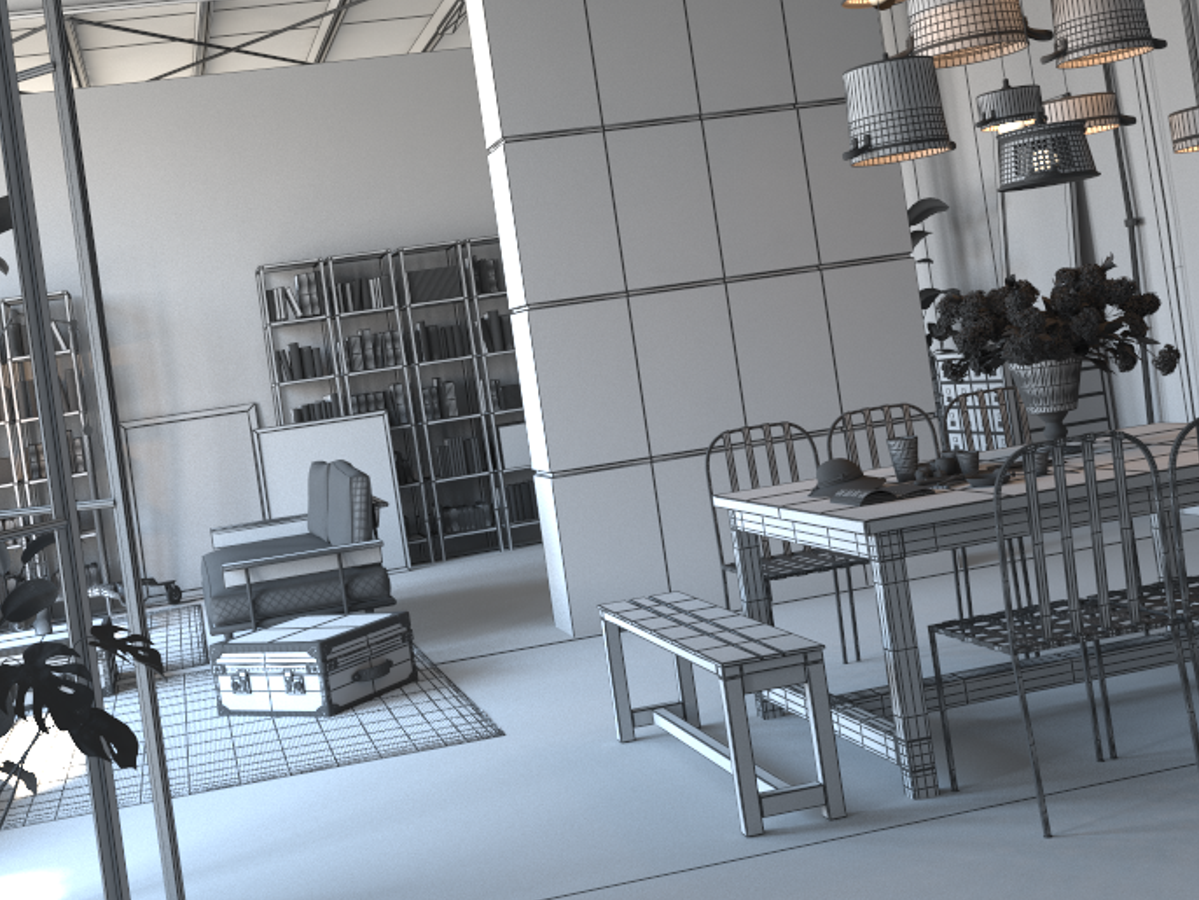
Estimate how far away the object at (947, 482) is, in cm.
483.6
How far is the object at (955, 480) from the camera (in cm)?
492.4
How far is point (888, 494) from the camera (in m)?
4.723
